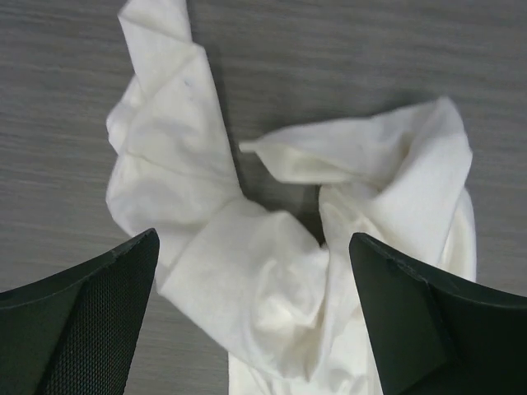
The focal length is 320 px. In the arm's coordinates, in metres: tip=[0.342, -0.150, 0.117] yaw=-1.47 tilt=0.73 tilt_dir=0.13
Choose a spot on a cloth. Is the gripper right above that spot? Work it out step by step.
Cloth: at (269, 292)
Spot straight below the gripper: (260, 211)
Offset right in the picture ~ 0.006 m
Offset up in the picture ~ -0.047 m
Picture right, in the arm's axes = (cos(yaw), sin(yaw)) = (cos(-1.47), sin(-1.47)) = (0.101, -0.995)
Picture up, in the arm's axes = (-sin(yaw), cos(yaw)) = (0.995, 0.101)
Move = offset right * picture right + offset up * picture up = 0.006 * (0.101, -0.995) + (-0.047) * (0.995, 0.101) = (-0.046, -0.011) m
Goal = tip + move = (0.342, -0.150) + (-0.046, -0.011) = (0.296, -0.161) m
Distance to move = sqrt((-0.046)**2 + (-0.011)**2) = 0.047 m
Lined up (within 0.02 m)? 0.047 >= 0.02, so no
